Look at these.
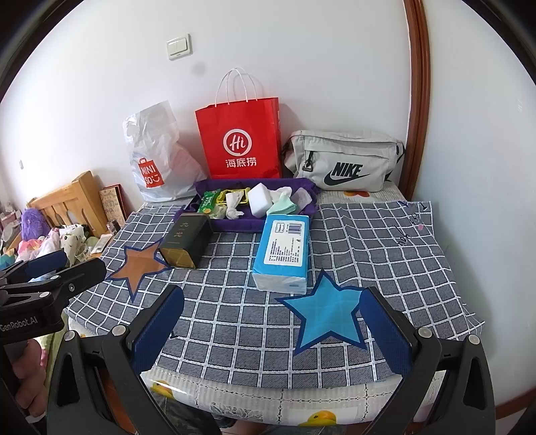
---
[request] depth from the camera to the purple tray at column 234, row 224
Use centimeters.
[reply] 47.2 cm.
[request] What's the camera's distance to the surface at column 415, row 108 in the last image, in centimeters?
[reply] 49.4 cm.
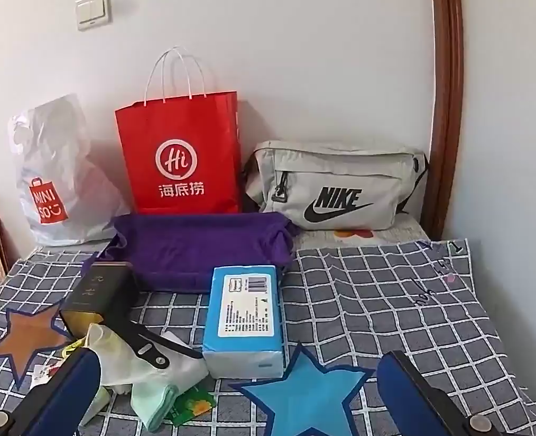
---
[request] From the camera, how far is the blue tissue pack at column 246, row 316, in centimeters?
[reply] 37.4 cm.
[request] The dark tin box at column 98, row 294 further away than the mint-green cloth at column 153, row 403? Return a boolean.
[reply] True
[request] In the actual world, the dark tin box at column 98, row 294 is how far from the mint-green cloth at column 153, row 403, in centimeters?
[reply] 18.3 cm.
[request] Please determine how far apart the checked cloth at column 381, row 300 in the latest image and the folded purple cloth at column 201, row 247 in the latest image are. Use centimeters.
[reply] 34.2 cm.
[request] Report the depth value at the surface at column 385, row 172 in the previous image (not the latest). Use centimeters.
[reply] 55.8 cm.
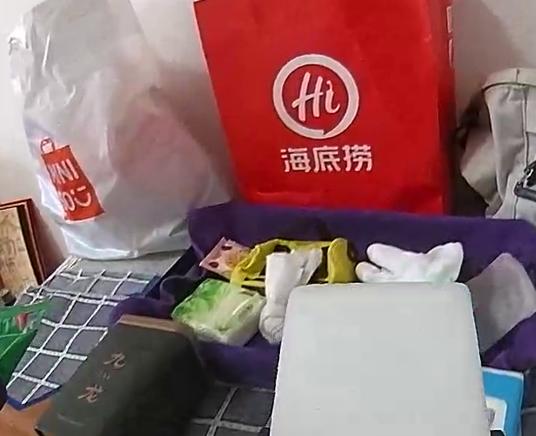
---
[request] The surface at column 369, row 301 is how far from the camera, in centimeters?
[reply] 12.2 cm.
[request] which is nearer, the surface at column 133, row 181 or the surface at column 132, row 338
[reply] The surface at column 132, row 338.
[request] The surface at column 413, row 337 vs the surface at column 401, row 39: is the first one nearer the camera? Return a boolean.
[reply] True
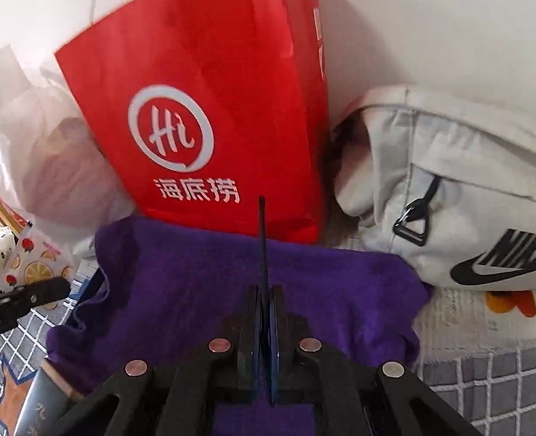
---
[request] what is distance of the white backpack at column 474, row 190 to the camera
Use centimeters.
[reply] 15.6 cm.
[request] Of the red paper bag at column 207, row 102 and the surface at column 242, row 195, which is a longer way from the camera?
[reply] The surface at column 242, row 195.
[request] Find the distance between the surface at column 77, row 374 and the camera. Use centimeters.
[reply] 17.6 cm.
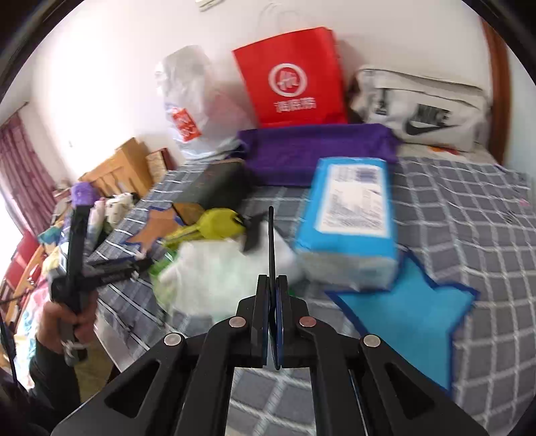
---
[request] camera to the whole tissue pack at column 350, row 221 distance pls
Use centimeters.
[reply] 17.7 cm.
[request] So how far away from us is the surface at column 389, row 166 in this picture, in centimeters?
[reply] 25.7 cm.
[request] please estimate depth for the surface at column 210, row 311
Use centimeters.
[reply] 18.3 cm.
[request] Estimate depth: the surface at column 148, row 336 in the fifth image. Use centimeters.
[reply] 19.9 cm.
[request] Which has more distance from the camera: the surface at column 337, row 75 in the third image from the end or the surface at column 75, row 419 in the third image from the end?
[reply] The surface at column 337, row 75 in the third image from the end.
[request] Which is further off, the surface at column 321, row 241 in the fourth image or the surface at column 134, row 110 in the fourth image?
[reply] The surface at column 321, row 241 in the fourth image.
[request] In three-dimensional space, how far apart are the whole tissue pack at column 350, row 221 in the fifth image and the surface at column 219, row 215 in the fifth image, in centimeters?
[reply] 13.8 cm.
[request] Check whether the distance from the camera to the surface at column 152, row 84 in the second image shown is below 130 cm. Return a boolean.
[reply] True
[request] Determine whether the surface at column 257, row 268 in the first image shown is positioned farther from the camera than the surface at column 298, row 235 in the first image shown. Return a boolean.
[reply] False
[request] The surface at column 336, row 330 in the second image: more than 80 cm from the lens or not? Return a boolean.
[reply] False
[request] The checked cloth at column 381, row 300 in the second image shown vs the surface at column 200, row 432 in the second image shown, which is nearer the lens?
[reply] The surface at column 200, row 432 in the second image shown.
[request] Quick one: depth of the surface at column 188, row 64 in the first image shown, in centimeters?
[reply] 48.7 cm.
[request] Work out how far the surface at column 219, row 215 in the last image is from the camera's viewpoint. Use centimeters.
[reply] 22.4 cm.
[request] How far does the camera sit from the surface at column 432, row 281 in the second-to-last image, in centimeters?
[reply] 21.3 cm.
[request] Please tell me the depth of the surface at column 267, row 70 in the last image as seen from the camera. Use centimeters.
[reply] 37.7 cm.
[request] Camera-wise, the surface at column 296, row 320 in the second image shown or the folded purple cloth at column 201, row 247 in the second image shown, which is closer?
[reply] The surface at column 296, row 320 in the second image shown.
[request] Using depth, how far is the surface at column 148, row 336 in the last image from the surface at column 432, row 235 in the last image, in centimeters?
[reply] 37.2 cm.
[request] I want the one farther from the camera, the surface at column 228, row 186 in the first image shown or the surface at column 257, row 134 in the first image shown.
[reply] The surface at column 228, row 186 in the first image shown.
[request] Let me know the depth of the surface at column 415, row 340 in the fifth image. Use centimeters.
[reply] 12.7 cm.
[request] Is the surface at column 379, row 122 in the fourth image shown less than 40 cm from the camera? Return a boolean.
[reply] True
